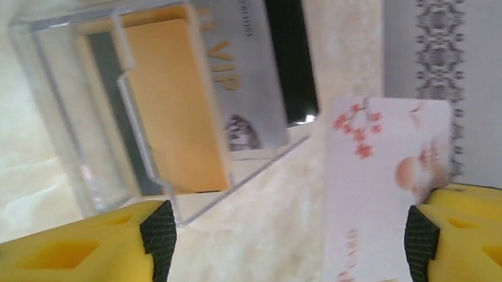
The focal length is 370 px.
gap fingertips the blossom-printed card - 2.4 in
